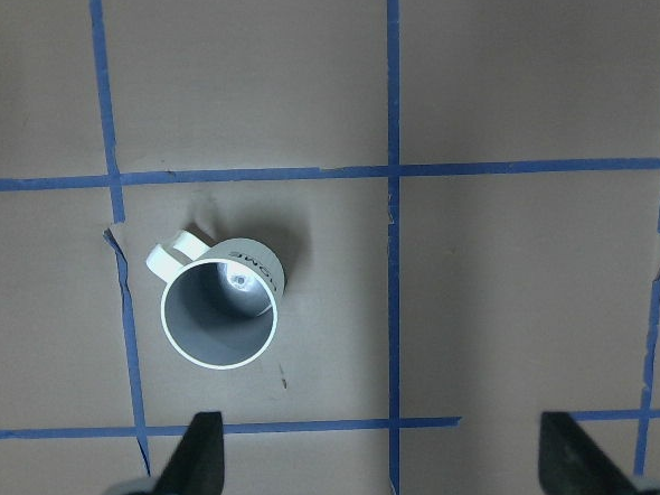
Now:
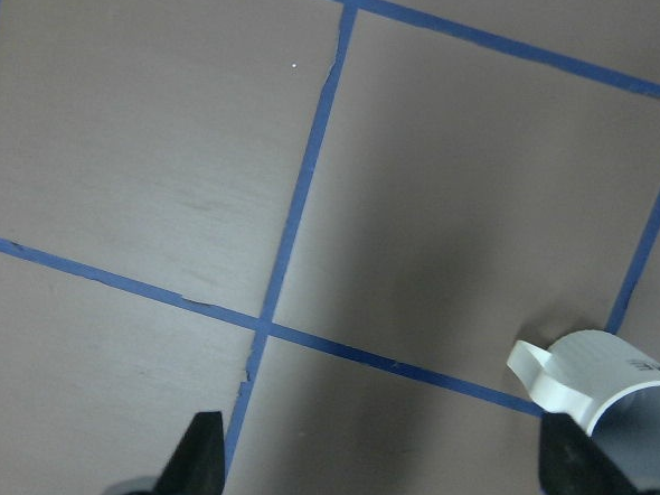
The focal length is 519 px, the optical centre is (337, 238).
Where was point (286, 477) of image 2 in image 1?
[447, 293]
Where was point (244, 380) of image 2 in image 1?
[390, 222]
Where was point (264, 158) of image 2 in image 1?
[353, 27]
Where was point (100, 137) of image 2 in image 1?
[213, 55]
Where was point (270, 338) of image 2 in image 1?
[401, 179]
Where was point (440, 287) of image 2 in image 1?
[526, 87]
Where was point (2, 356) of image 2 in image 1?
hidden
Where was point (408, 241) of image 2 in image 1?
[490, 57]
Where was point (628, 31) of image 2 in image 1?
out of view
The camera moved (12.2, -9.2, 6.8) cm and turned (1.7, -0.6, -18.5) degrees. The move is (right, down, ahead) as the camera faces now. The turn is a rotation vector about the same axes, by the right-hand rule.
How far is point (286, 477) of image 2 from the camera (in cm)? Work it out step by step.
In image 1: (447, 293)
Lens distortion: small
Corrected for the turn = (447, 293) rotated by (-1.7, 0.6, 18.5) degrees = (427, 342)
Shift in x = 427 − 286 = 141 px
Pixels from centre = 427 − 337 = 90 px
Depth = (focal length × move right − pixels from centre × move ahead) / shift = (519 × 12.2 − 90 × 6.8) / 141 = (6331.8 − 612) / 141 = 5719.8 / 141 = 40.6 cm
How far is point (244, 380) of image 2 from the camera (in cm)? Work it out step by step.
In image 1: (390, 222)
Lens distortion: small
Corrected for the turn = (390, 222) rotated by (-1.7, 0.6, 18.5) degrees = (395, 256)
Shift in x = 395 − 244 = 151 px
Pixels from centre = 395 − 337 = 58 px
Depth = (focal length × move right − pixels from centre × move ahead) / shift = (519 × 12.2 − 58 × 6.8) / 151 = (6331.8 − 394.4) / 151 = 5937.4 / 151 = 39.3 cm
